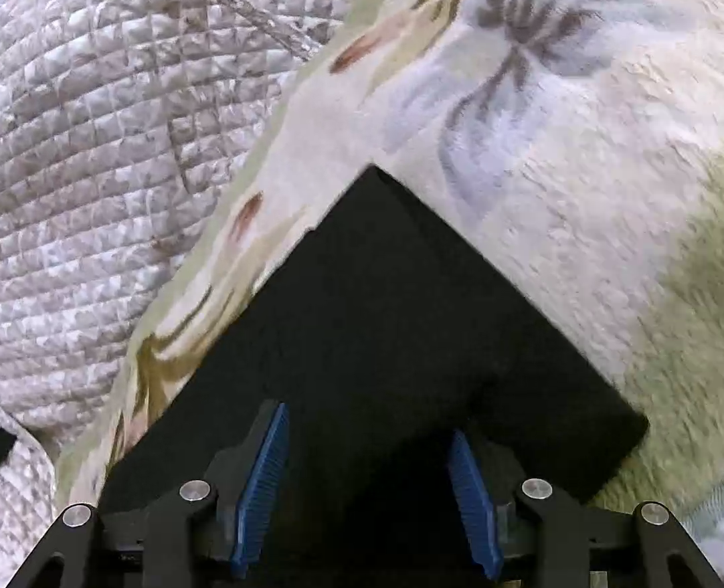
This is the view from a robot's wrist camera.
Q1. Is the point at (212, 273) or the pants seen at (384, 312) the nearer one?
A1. pants seen at (384, 312)

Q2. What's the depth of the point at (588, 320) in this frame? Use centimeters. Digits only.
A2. 11.1

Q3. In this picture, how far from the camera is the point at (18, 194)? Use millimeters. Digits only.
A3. 393

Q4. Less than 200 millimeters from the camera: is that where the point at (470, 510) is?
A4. yep

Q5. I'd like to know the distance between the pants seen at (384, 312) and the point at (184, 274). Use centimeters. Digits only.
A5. 36.0

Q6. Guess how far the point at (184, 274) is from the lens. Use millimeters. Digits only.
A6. 444

